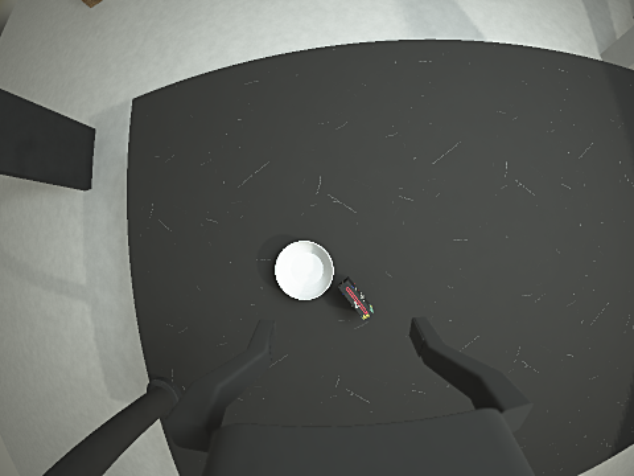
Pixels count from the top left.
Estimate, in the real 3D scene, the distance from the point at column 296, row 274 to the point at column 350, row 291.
10.7 cm
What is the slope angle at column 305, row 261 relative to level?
1 deg
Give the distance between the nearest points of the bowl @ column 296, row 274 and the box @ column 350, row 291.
1.3 cm
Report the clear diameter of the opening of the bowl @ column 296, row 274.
9.3 cm
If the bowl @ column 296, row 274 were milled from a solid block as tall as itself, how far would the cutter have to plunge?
3.0 cm
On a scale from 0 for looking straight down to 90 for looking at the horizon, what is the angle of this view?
7 deg
